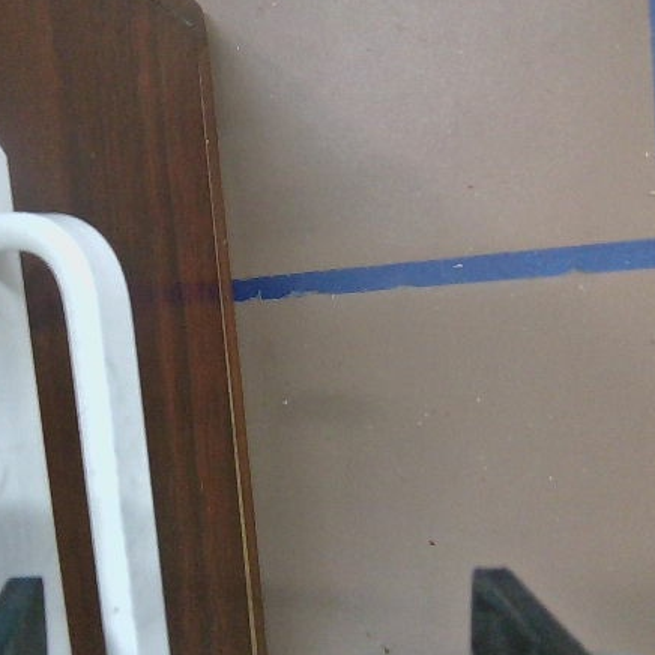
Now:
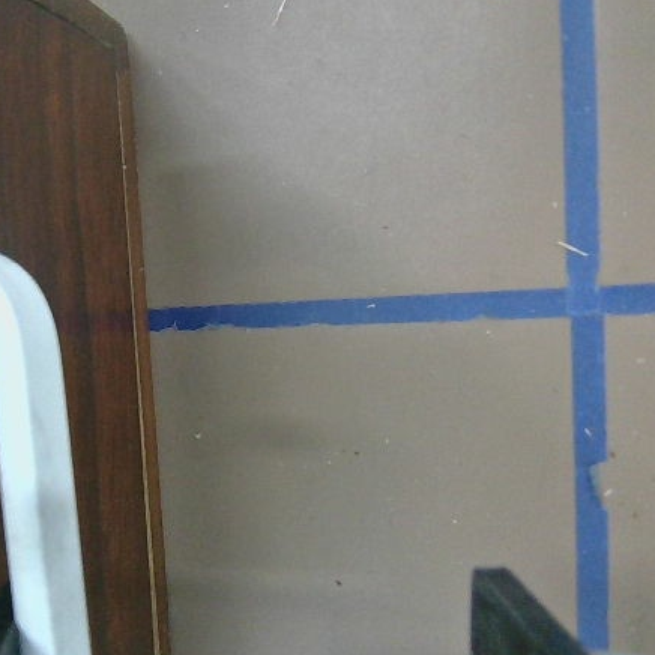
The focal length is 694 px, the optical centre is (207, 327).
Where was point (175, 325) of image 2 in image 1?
[259, 294]
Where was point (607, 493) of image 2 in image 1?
out of view
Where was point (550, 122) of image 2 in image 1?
[640, 71]
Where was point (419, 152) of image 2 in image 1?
[504, 110]
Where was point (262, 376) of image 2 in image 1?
[348, 341]
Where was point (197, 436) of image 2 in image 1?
[285, 403]
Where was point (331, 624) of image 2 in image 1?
[425, 584]
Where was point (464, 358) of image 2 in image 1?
[556, 314]
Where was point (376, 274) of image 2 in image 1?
[462, 234]
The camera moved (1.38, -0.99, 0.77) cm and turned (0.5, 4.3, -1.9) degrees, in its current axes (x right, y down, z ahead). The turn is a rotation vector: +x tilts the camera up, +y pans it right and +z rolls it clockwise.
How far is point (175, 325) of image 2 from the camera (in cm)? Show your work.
Same point in image 1: (259, 294)
Lens distortion: small
With the camera's turn undone = (259, 294) rotated by (-0.5, -4.3, 1.9) degrees = (208, 301)
Parallax in x = 208 - 175 = 33 px
Pixels from centre = 208 - 207 = 1 px
Depth = (focal length · move right - pixels from centre · move ahead) / parallax = (694 · 1.38 - 1 · 0.77) / 33 = (957.72 - 0.77) / 33 = 956.95 / 33 = 29.0 cm
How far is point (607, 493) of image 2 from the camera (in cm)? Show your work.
Same point in image 1: out of view, so can't triangulate
Depth ≈ 23.5 cm
